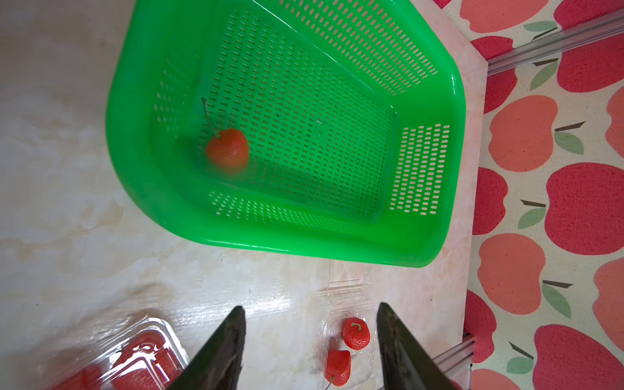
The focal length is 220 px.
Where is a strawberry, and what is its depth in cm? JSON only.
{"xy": [356, 335], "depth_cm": 31.3}
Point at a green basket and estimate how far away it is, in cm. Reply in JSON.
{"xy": [334, 80], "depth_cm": 30.2}
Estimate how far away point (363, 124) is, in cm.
33.3
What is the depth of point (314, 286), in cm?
30.5
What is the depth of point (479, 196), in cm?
63.8
